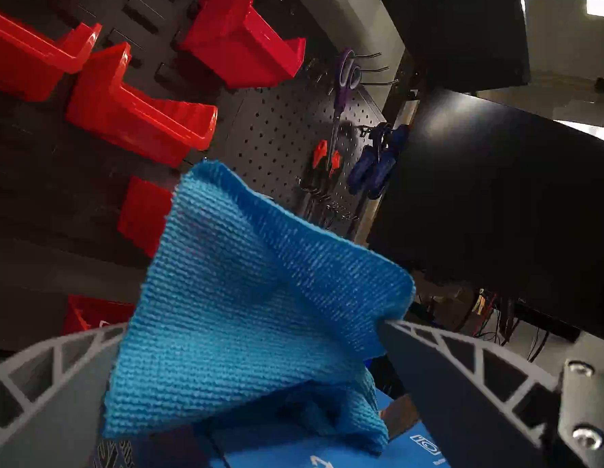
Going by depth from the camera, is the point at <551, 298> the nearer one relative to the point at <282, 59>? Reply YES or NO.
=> NO
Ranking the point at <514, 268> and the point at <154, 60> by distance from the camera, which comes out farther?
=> The point at <514, 268> is deeper.
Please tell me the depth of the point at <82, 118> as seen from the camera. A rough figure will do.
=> Approximately 278 mm.
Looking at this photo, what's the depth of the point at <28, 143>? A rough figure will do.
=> It's about 307 mm away.
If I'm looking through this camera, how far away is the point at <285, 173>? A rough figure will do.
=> Looks like 636 mm.
